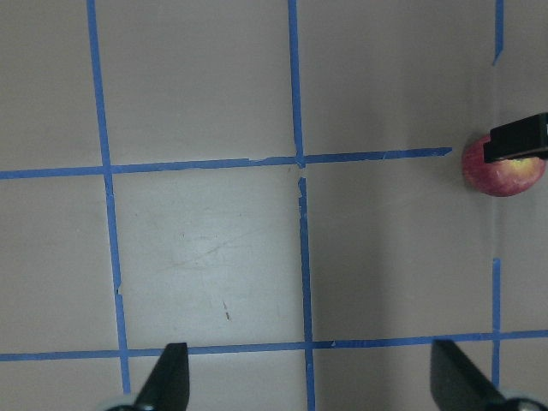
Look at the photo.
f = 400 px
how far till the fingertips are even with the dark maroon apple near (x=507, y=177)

275 mm

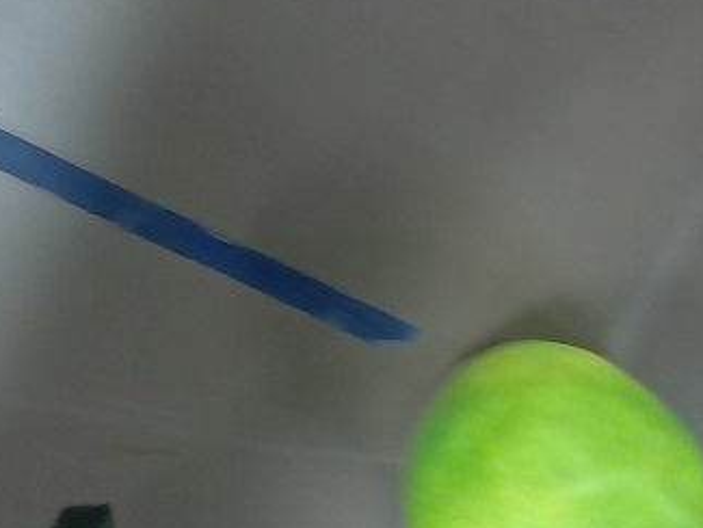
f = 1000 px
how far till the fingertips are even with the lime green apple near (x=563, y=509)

63 mm

